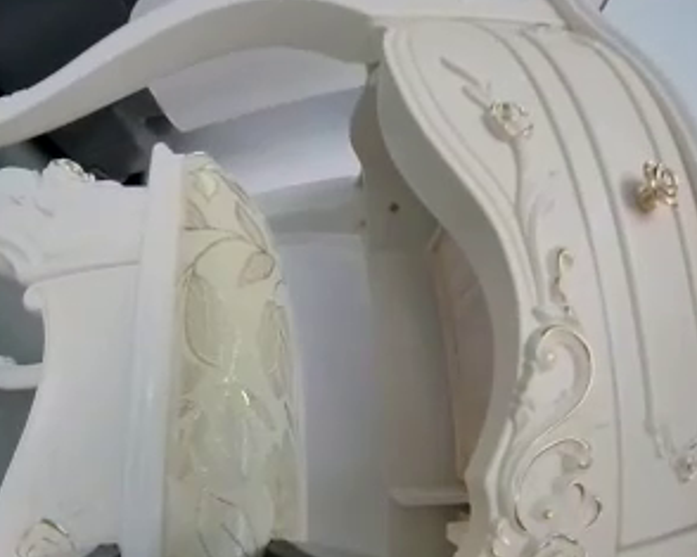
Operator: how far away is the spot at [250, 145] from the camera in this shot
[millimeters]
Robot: 764 millimeters
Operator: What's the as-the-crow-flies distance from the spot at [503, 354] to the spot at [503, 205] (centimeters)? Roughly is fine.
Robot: 8 centimeters
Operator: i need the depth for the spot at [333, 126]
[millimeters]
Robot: 748 millimeters
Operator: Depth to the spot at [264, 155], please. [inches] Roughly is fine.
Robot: 30 inches
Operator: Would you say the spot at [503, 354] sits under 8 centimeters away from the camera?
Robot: No
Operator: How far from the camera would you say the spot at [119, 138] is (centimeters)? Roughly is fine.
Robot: 56 centimeters
